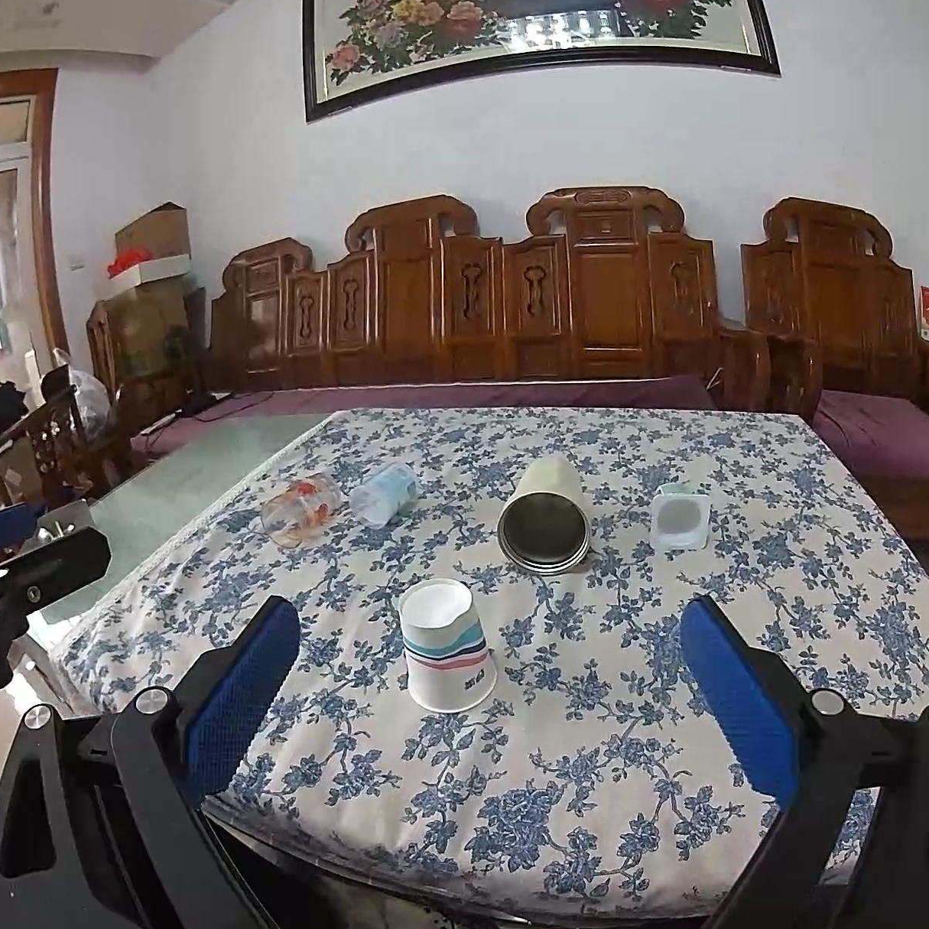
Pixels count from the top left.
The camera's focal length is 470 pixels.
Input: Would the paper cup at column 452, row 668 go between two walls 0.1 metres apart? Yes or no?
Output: Yes
